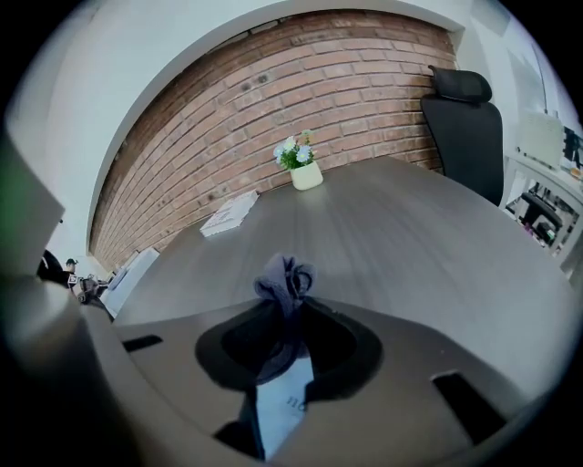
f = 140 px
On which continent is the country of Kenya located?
Kenya is located in Africa.

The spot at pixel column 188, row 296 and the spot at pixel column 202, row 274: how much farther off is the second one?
Around 49 mm.

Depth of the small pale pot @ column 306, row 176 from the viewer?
Around 435 mm.

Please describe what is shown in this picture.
A wide-angle view from a gripper shows a bunched dark cloth held above a grey tabletop, with a small pot of flowers, a white stack resembling paper or a book, a black chair and a brick wall beyond.

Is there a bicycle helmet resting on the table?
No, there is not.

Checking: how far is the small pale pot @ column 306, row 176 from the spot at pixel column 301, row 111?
Around 273 mm.

